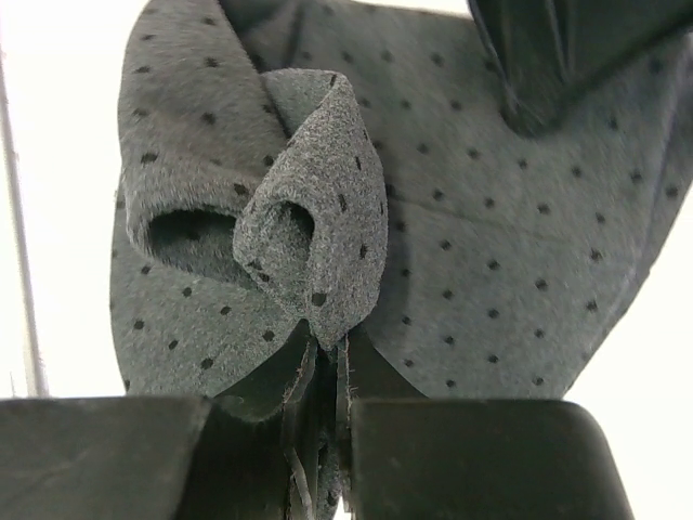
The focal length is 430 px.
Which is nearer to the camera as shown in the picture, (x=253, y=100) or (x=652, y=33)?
(x=652, y=33)

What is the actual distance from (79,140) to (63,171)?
1.08 inches

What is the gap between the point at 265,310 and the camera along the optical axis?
0.17 meters

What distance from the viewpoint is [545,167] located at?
0.582 ft

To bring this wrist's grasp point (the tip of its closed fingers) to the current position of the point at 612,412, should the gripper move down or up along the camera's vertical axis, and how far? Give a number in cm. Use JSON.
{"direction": "down", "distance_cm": 4.9}

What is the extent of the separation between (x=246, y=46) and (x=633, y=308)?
0.697ft

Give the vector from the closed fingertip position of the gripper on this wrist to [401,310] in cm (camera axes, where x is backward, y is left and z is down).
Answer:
(-4.3, -2.9, 0.2)

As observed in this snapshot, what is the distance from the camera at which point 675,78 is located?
0.15 metres

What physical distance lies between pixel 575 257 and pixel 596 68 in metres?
0.07

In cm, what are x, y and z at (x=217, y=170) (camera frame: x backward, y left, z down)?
(-13.7, 4.2, -3.0)

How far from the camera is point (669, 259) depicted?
173 millimetres

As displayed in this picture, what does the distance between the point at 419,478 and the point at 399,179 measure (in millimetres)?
170

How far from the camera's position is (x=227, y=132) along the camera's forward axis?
15.0cm

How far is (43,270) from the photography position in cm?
31.2

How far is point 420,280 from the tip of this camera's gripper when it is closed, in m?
0.06

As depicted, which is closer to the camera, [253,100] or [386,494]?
[386,494]

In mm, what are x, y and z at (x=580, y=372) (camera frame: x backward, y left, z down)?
(-191, -104, 49)

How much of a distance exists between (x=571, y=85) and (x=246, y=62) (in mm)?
121

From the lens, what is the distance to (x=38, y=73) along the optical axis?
277 millimetres

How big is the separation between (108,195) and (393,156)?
19.4 cm

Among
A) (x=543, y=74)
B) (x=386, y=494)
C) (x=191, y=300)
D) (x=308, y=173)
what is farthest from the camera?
(x=191, y=300)

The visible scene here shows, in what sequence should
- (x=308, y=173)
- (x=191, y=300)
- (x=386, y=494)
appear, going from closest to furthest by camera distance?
(x=386, y=494) → (x=308, y=173) → (x=191, y=300)

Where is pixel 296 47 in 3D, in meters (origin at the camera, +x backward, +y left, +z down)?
(-0.199, 0.025, -0.101)

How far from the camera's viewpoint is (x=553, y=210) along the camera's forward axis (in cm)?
17.9

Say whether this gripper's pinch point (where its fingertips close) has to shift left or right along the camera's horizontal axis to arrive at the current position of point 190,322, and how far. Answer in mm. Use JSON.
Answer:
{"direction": "left", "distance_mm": 61}

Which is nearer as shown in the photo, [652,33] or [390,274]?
[652,33]

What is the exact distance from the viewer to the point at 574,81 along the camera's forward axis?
14.6 cm
